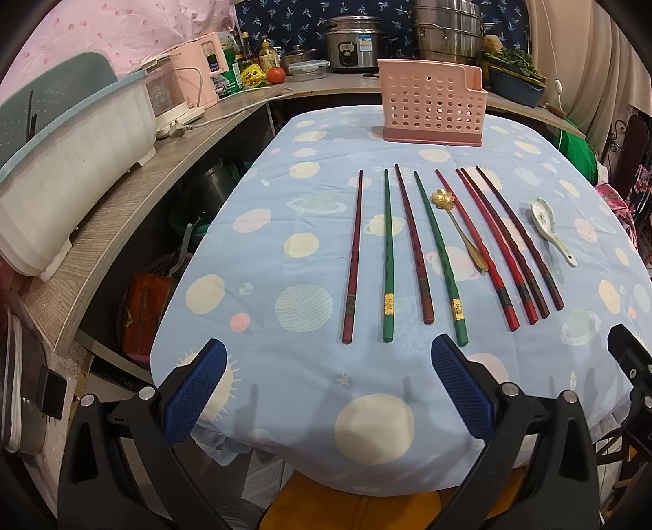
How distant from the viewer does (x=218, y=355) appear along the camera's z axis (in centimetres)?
10.2

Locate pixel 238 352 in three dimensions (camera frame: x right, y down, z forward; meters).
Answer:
(-0.072, 0.071, 0.187)

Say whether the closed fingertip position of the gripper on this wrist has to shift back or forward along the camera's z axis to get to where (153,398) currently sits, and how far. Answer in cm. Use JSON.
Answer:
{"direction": "back", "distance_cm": 7.0}

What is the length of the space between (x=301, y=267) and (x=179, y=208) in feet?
1.88

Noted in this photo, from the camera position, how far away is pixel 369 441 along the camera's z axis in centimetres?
13.2

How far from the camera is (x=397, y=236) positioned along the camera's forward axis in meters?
0.24

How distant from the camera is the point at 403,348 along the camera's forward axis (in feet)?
0.56

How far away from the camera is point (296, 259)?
241 millimetres

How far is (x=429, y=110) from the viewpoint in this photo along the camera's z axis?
1.078ft

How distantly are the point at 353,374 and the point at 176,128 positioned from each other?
1.723ft

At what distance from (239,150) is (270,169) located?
47.4 cm

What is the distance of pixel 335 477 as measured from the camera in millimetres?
124

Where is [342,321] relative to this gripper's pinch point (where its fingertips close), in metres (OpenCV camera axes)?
(0.013, 0.010, 0.063)

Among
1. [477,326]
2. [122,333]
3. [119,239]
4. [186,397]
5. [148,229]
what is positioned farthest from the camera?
[148,229]

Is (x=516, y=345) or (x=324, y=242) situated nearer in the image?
(x=516, y=345)

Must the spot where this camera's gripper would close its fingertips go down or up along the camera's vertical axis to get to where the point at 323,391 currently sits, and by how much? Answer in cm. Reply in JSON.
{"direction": "down", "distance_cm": 5.4}

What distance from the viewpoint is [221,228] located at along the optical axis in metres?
0.29

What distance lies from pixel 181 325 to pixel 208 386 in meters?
0.15

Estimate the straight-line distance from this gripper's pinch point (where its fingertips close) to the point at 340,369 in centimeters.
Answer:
5.7

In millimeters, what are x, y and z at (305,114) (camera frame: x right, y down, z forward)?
(-56, -390, 567)

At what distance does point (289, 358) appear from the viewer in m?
0.18

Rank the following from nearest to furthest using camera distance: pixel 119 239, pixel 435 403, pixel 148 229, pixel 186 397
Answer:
pixel 186 397
pixel 435 403
pixel 119 239
pixel 148 229

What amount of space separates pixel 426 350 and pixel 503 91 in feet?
3.08

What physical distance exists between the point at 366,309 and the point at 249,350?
0.10 metres

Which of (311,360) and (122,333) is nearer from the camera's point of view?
(311,360)

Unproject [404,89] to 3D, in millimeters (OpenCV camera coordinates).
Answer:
(122, -274, 310)

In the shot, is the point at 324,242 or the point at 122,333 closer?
the point at 324,242
